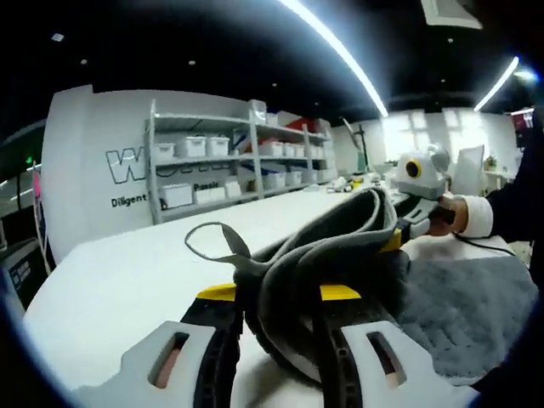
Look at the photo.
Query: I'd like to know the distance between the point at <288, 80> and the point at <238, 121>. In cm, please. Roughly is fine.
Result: Approximately 151 cm
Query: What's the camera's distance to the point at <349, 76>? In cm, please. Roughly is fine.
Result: Approximately 283 cm
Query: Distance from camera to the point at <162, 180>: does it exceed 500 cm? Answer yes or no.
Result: No
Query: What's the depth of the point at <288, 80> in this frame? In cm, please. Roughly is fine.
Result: Approximately 289 cm
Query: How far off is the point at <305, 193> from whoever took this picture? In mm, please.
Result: Approximately 1306 mm
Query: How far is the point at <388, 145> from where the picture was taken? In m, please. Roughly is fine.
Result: Approximately 4.78 m
